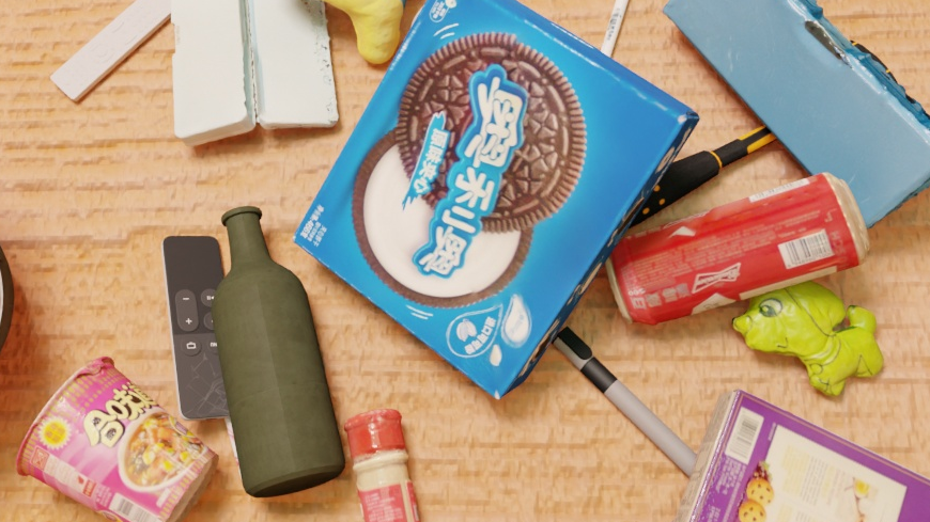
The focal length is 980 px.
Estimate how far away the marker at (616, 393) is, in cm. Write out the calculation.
Edge pixels: (558, 333), (693, 468)
Real size parallel to the image plane ≈ 13.5 cm
Size in pixels = sqrt((693 - 558)^2 + (468 - 333)^2) = 191 px
Distance from the camera = focal length * real size / size in pixels = 980 * 13.5 / 191 = 69.3 cm
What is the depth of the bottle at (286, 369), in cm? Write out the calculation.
Edge pixels: (242, 206), (299, 491)
Real size parallel to the image plane ≈ 21.1 cm
Size in pixels = sqrt((299 - 242)^2 + (491 - 206)^2) = 291 px
Distance from the camera = focal length * real size / size in pixels = 980 * 21.1 / 291 = 71.1 cm
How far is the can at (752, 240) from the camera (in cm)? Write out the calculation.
Edge pixels: (613, 293), (861, 213)
Real size parallel to the image plane ≈ 18.2 cm
Size in pixels = sqrt((861 - 613)^2 + (293 - 213)^2) = 261 px
Distance from the camera = focal length * real size / size in pixels = 980 * 18.2 / 261 = 68.3 cm
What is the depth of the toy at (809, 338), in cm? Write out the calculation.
Edge pixels: (750, 298), (875, 375)
Real size parallel to the image plane ≈ 10.3 cm
Size in pixels = sqrt((875 - 750)^2 + (375 - 298)^2) = 147 px
Distance from the camera = focal length * real size / size in pixels = 980 * 10.3 / 147 = 68.7 cm
